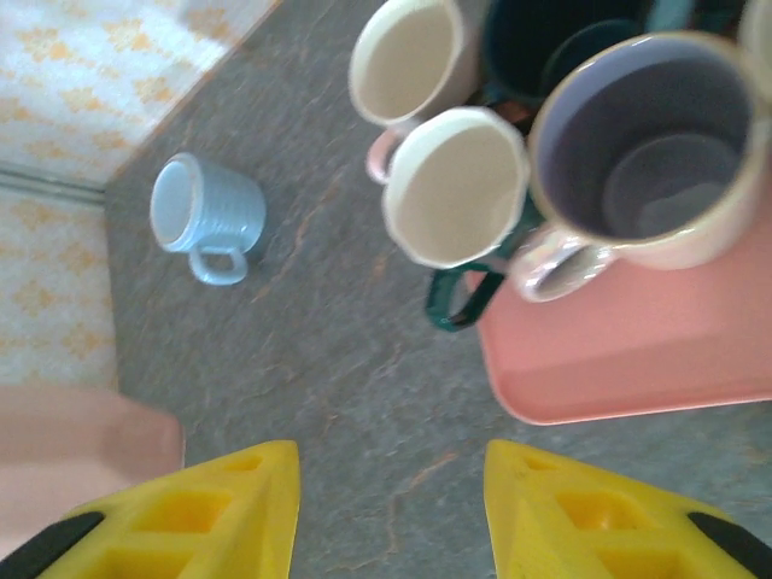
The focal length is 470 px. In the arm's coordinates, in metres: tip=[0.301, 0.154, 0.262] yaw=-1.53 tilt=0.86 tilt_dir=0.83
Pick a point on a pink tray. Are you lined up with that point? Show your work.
Pink tray: pixel (647, 340)
Where the gripper would land, going straight down: (651, 376)
Gap right in the picture ≈ -0.001 m
Gap up in the picture ≈ 0.021 m
Picture right, in the arm's axes = (cos(yaw), sin(yaw)) = (cos(-1.53), sin(-1.53)) = (0.041, -0.999)
Picture up, in the arm's axes = (-sin(yaw), cos(yaw)) = (0.999, 0.041)
Move = gap right * picture right + gap up * picture up = -0.001 * (0.041, -0.999) + 0.021 * (0.999, 0.041) = (0.021, 0.002) m
Goal = tip + move = (0.301, 0.154) + (0.021, 0.002) = (0.322, 0.156) m
Length of the move = sqrt(0.021^2 + 0.002^2) = 0.021 m
Lined up (within 0.02 m)? 0.021 >= 0.02, so no
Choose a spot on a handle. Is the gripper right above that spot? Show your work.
Handle: pixel (556, 262)
Where the gripper would land, going straight down: (651, 376)
Gap right in the picture ≈ -0.019 m
Gap up in the picture ≈ 0.060 m
Picture right, in the arm's axes = (cos(yaw), sin(yaw)) = (cos(-1.53), sin(-1.53)) = (0.041, -0.999)
Picture up, in the arm's axes = (-sin(yaw), cos(yaw)) = (0.999, 0.041)
Move = gap right * picture right + gap up * picture up = -0.019 * (0.041, -0.999) + 0.060 * (0.999, 0.041) = (0.059, 0.021) m
Goal = tip + move = (0.301, 0.154) + (0.059, 0.021) = (0.360, 0.175) m
Length of the move = sqrt(0.059^2 + 0.021^2) = 0.063 m
Lined up (within 0.02 m)? 0.063 >= 0.02, so no
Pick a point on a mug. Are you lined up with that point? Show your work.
Mug: pixel (208, 210)
Where the gripper would land, going straight down: (651, 376)
Gap right in the picture ≈ -0.365 m
Gap up in the picture ≈ 0.149 m
Picture right, in the arm's axes = (cos(yaw), sin(yaw)) = (cos(-1.53), sin(-1.53)) = (0.041, -0.999)
Picture up, in the arm's axes = (-sin(yaw), cos(yaw)) = (0.999, 0.041)
Move = gap right * picture right + gap up * picture up = -0.365 * (0.041, -0.999) + 0.149 * (0.999, 0.041) = (0.134, 0.371) m
Goal = tip + move = (0.301, 0.154) + (0.134, 0.371) = (0.435, 0.525) m
Length of the move = sqrt(0.134^2 + 0.371^2) = 0.394 m
Lined up (within 0.02 m)? 0.394 >= 0.02, so no
